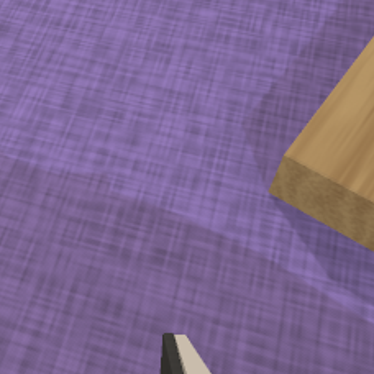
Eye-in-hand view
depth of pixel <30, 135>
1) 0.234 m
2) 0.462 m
1) 0.234 m
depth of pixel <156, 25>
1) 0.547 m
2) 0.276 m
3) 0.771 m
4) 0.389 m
2) 0.276 m
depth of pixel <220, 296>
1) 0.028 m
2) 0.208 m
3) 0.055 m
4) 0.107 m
2) 0.208 m
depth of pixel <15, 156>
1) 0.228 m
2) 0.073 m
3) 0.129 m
1) 0.228 m
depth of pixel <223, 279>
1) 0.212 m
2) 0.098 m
1) 0.212 m
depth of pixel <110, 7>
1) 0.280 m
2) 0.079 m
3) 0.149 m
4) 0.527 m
1) 0.280 m
